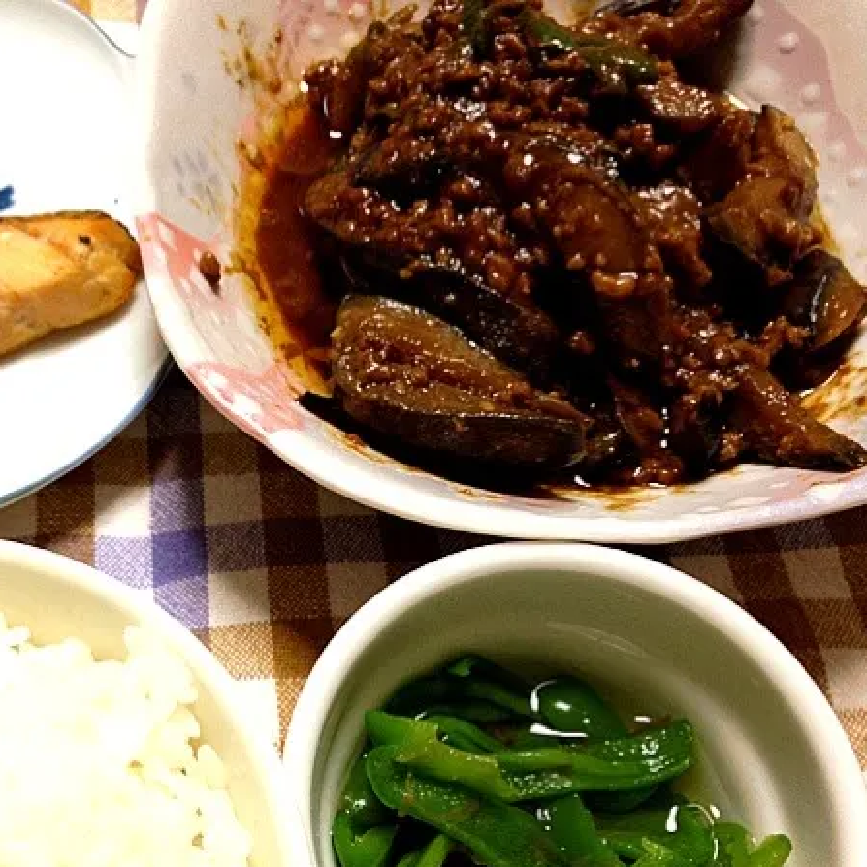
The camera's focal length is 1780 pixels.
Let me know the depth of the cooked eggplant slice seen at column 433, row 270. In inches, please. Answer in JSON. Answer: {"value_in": 13.2}
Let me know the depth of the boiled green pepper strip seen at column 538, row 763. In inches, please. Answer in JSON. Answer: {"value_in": 11.3}
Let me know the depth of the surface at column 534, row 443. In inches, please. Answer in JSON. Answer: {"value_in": 12.7}
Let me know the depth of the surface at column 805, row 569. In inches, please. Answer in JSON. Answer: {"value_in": 13.5}
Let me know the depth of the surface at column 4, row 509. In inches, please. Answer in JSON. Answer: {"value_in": 13.6}
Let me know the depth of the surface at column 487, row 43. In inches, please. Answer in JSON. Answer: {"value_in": 13.9}
